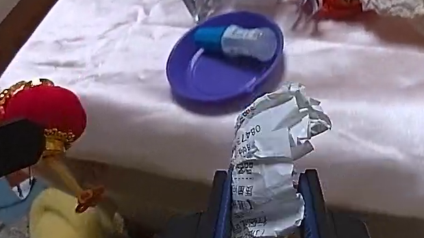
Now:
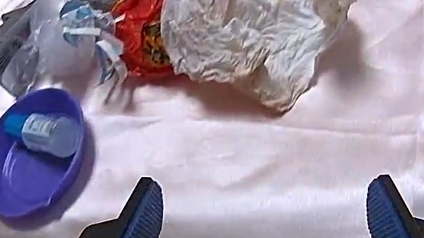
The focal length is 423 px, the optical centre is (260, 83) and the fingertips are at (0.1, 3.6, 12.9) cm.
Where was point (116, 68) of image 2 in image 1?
[312, 0]
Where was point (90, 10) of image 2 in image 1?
out of view
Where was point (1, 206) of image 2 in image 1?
[190, 95]
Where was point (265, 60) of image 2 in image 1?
out of view
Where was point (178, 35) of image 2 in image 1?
out of view
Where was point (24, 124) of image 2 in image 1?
[224, 32]
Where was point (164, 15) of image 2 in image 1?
out of view
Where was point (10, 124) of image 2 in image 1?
[202, 35]
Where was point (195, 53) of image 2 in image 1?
out of view
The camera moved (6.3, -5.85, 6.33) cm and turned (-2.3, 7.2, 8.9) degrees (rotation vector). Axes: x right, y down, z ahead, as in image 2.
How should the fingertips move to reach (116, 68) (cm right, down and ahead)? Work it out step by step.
In image 1: (312, 0)
Lens distortion: small
Without the rotation = (312, 0) rotated by (2.3, -7.2, -8.9) degrees = (244, -20)
Shift in x = 244 − 116 = 128 px
Pixels from centre = 244 − 260 = -16 px
Depth = (focal length × move right − pixels from centre × move ahead) / shift = (423 × 6.3 − (-16) × 6.33) / 128 = (2664.9 − (-101.28)) / 128 = 2766.18 / 128 = 21.6 cm
Right of the camera ≈ -7.6 cm
Down from the camera ≈ -0.8 cm
Offset = (right, down, depth) − fingertips = (-7.6, -0.8, 21.6) − (0.1, 3.6, 12.9) = (-7.7, -4.4, 8.7) cm
Between the fingers? no
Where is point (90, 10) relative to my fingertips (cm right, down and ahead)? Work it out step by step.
In image 1: out of view, so can't triangulate
Estimated depth ≈ 21.1 cm
Right of the camera ≈ -9.1 cm
Down from the camera ≈ -3.9 cm
Offset = (right, down, depth) − fingertips = (-9.1, -3.9, 21.1) − (0.1, 3.6, 12.9) = (-9.2, -7.5, 8.2) cm
Between the fingers? no
